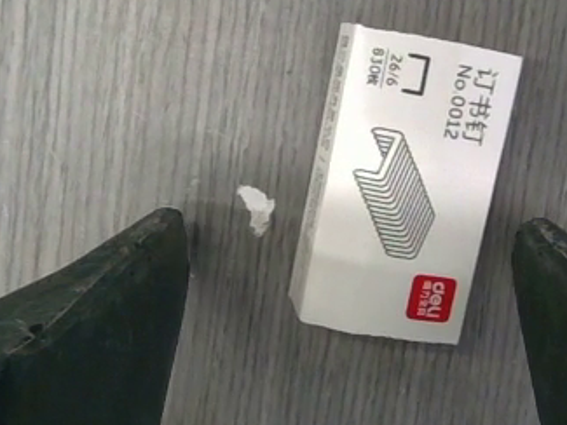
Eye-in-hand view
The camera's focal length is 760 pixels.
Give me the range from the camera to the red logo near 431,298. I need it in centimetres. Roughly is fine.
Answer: 14 cm
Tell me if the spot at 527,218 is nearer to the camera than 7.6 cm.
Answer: No
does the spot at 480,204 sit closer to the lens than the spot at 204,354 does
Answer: Yes
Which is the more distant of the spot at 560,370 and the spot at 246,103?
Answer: The spot at 246,103
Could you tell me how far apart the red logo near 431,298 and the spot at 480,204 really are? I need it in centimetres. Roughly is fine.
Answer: 2 cm
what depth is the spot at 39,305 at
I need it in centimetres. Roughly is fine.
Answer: 10 cm
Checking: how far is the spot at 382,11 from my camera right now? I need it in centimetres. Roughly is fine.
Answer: 14 cm
